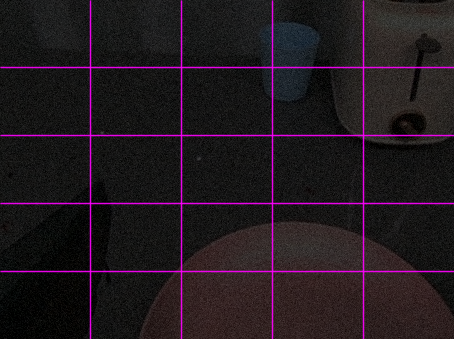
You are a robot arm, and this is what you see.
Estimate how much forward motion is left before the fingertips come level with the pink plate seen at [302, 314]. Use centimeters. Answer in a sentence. The along-axis distance from the fingertips to the pink plate seen at [302, 314] works out to 17.6 cm.
